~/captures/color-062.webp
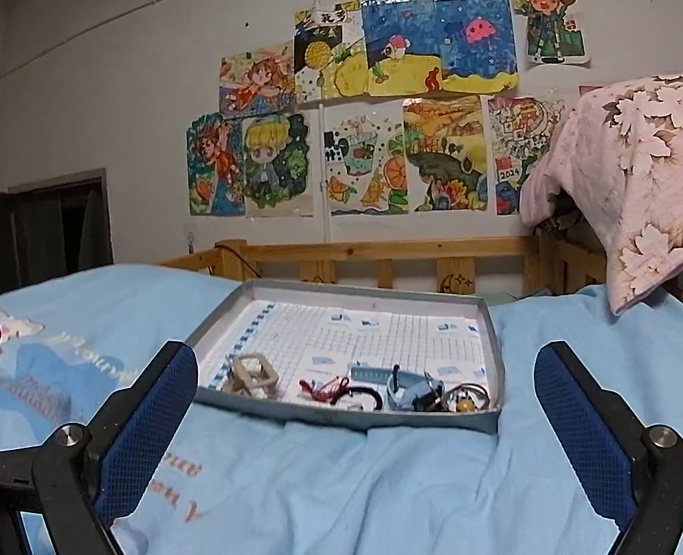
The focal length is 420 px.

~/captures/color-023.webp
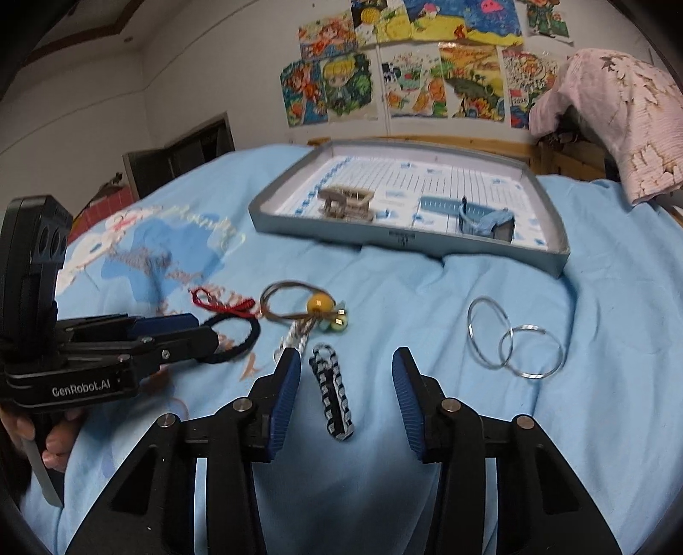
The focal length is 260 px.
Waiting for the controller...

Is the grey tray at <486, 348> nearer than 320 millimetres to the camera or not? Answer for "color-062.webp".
No
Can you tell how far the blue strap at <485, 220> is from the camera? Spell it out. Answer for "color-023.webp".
Two hundred two millimetres
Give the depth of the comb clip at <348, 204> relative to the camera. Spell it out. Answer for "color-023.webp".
Two hundred sixty-two millimetres
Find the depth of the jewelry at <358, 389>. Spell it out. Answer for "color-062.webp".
Four hundred forty-one millimetres
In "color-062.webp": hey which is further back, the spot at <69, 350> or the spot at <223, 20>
The spot at <223, 20>
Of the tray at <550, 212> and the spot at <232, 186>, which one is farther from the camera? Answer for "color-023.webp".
The spot at <232, 186>
